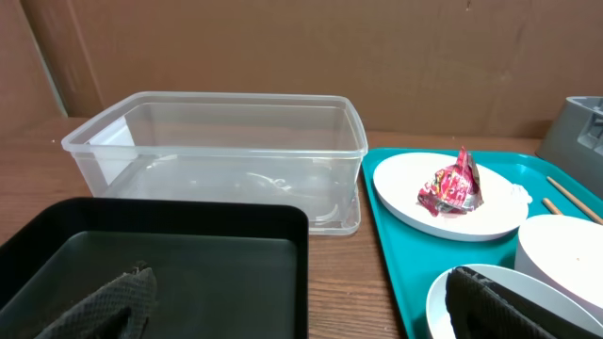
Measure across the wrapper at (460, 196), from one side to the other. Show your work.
Actual size ≈ 6.3 cm
Opposite edges: (438, 171), (472, 210)
Size in pixels = sqrt((472 - 438)^2 + (210 - 171)^2) = 52 px
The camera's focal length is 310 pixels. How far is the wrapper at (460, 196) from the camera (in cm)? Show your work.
Depth = focal length * actual size / size in pixels = 310 * 6.3 / 52 = 37.6 cm
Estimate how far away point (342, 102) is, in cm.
43.8
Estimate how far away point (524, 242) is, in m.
0.271
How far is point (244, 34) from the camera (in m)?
0.541
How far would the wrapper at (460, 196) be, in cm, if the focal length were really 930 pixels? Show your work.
Depth = focal length * actual size / size in pixels = 930 * 6.3 / 52 = 112.7 cm
